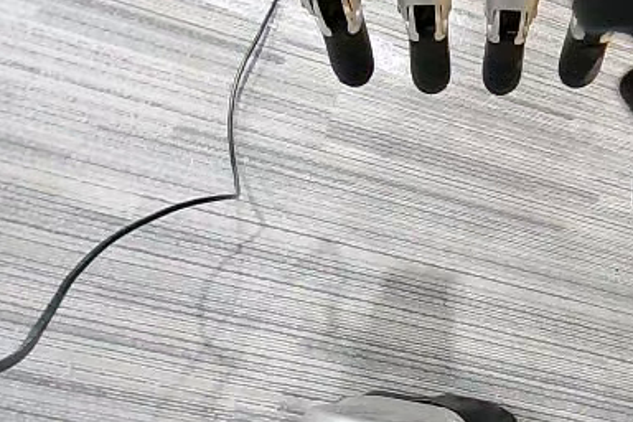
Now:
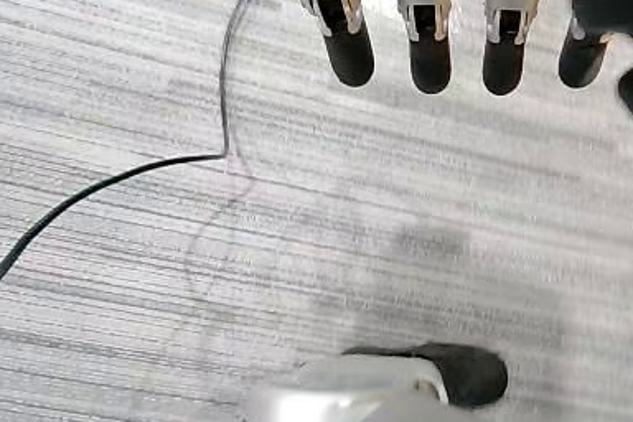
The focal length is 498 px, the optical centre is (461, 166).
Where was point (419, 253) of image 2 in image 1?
[408, 298]
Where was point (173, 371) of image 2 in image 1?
[160, 414]
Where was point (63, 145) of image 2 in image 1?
[68, 186]
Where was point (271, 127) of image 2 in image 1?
[269, 173]
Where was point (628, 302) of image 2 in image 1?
[610, 351]
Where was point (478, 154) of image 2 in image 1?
[467, 202]
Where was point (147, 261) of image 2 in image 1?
[141, 302]
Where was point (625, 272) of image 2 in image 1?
[607, 321]
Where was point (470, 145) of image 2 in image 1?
[459, 194]
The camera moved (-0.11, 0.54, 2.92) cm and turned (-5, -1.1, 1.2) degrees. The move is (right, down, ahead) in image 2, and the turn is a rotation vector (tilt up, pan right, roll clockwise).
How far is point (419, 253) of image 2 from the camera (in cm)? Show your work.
In image 1: (408, 298)
Lens distortion: small
Without the rotation = (408, 298) rotated by (5, 1.1, -1.2) degrees = (421, 253)
Shift in x = 421 − 419 = 2 px, too small to triangulate
Depth by eye ≈ 56.4 cm
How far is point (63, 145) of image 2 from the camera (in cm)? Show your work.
In image 1: (68, 186)
Lens distortion: small
Without the rotation = (68, 186) rotated by (5, 1.1, -1.2) degrees = (83, 151)
Shift in x = 83 − 63 = 20 px
Pixels from centre = 83 − 461 = -378 px
Depth = (focal length × move right − pixels from centre × move ahead) / shift = (498 × (-0.11) − (-378) × 2.92) / 20 = (-54.78 − (-1103.76)) / 20 = 1048.98 / 20 = 52.4 cm
